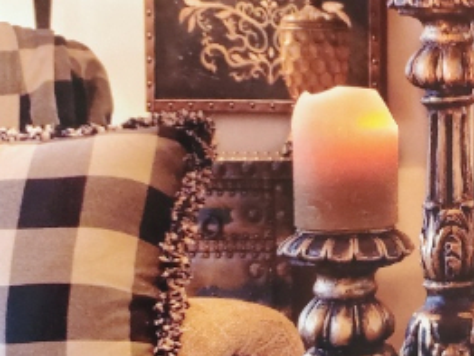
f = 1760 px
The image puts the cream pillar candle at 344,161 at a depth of 1.3 meters.
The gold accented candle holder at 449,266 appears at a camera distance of 1.4 meters.
